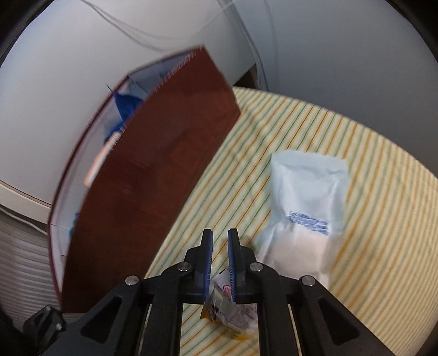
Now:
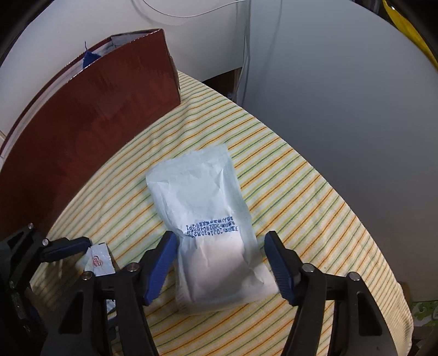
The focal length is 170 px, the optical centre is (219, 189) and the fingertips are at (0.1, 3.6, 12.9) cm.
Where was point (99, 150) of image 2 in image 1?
[184, 181]
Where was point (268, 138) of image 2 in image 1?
[334, 120]
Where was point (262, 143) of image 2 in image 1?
[332, 127]
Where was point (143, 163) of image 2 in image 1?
[239, 178]
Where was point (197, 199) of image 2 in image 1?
[308, 194]
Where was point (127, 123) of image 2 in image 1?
[203, 146]
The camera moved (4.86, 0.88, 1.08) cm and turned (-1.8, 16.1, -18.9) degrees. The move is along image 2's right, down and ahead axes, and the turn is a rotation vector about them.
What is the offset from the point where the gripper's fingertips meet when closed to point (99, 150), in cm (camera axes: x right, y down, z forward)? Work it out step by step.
Match in image 1: (184, 181)
Lens distortion: too large to triangulate
Depth ≈ 13.2 cm
Right of the camera ≈ -11.7 cm
Down from the camera ≈ -3.8 cm
From the fingertips = (right, down, depth) - fingertips = (-11.7, -3.8, 13.2) - (0.1, 3.6, 12.9) = (-11.8, -7.4, 0.3) cm
Between the fingers? no
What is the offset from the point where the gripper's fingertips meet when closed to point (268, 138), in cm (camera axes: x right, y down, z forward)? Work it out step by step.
Match in image 1: (334, 120)
Lens distortion: too large to triangulate
Depth ≈ 15.1 cm
Right of the camera ≈ 4.6 cm
Down from the camera ≈ -4.9 cm
From the fingertips = (right, down, depth) - fingertips = (4.6, -4.9, 15.1) - (0.1, 3.6, 12.9) = (4.5, -8.5, 2.2) cm
Between the fingers? no
